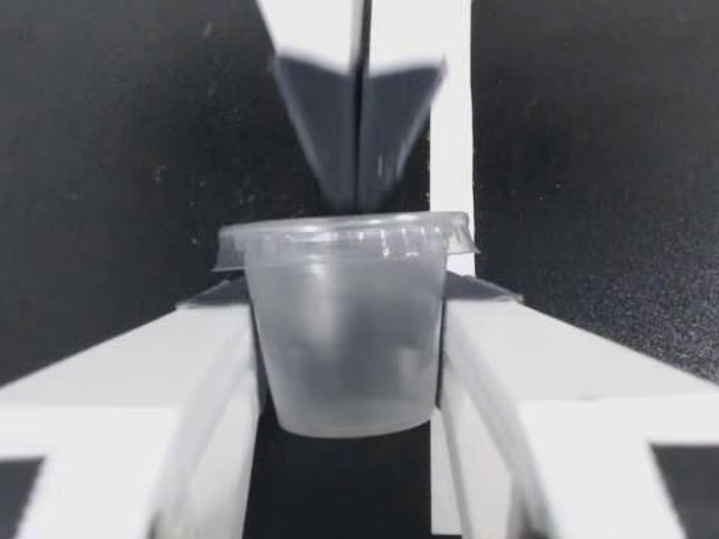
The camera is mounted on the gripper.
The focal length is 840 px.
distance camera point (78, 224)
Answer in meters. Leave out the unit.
0.154
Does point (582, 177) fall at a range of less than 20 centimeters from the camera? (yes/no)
yes
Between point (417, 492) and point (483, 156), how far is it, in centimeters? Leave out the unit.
6.0
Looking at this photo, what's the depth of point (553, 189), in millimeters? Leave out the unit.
152
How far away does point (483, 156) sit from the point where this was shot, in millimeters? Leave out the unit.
153
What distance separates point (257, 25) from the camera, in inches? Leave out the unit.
6.4
